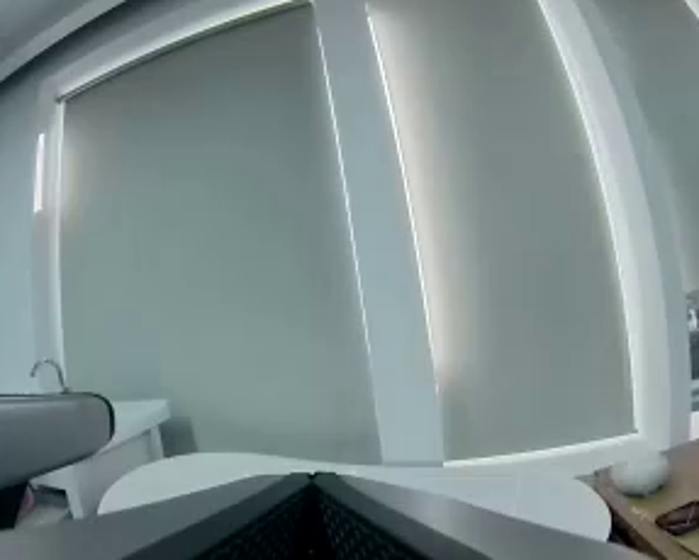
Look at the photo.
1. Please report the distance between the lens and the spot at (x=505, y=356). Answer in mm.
That's 1258 mm.
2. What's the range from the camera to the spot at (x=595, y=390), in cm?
I'd estimate 120.2 cm.
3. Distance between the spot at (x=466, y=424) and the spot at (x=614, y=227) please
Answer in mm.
I get 908 mm.
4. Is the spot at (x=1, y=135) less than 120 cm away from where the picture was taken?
No.
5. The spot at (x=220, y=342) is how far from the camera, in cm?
138.7 cm or so.
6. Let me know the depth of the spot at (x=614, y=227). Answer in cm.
Estimated at 121.5 cm.
